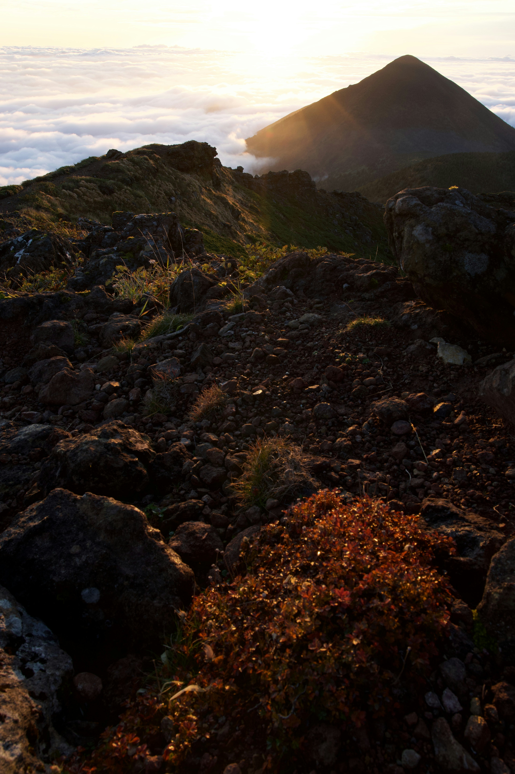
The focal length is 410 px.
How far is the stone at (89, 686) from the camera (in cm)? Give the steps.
Opposite edges: (74, 685), (102, 685)
Physical size ≈ 17.3 cm
Apparent size = 102 − 74 = 28 px
Distance = focal length × physical size / apparent size = 410 × 17.3 / 28 = 253.3 cm
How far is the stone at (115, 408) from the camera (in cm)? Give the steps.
Opposite edges: (102, 412), (129, 403)
Physical size ≈ 36.7 cm
Apparent size = √((129 − 102)² + (412 − 403)²) = 28 px
Distance = focal length × physical size / apparent size = 410 × 36.7 / 28 = 537.4 cm
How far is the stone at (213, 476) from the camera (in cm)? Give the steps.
Opposite edges: (199, 476), (227, 476)
Physical size ≈ 28.1 cm
Apparent size = 227 − 199 = 28 px
Distance = focal length × physical size / apparent size = 410 × 28.1 / 28 = 411.5 cm
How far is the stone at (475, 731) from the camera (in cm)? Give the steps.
Opposite edges: (476, 715), (477, 752)
Physical size ≈ 17.8 cm
Apparent size = √((477 − 476)² + (752 − 715)²) = 37 px
Distance = focal length × physical size / apparent size = 410 × 17.8 / 37 = 197.2 cm
